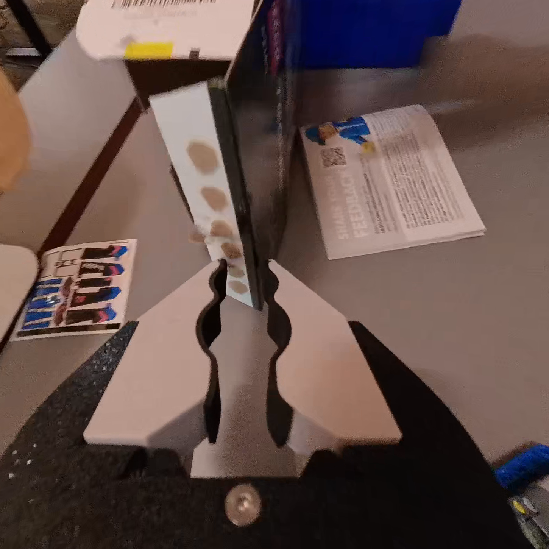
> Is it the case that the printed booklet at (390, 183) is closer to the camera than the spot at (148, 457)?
No
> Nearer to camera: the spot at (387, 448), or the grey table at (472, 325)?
spot at (387, 448)
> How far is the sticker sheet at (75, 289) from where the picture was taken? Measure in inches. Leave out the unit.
8.6
